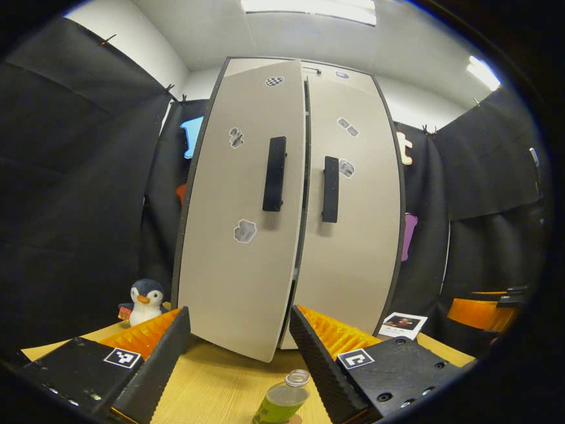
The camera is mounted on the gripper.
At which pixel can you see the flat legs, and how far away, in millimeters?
not in frame

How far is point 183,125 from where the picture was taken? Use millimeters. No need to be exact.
1110

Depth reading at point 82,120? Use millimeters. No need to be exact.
464

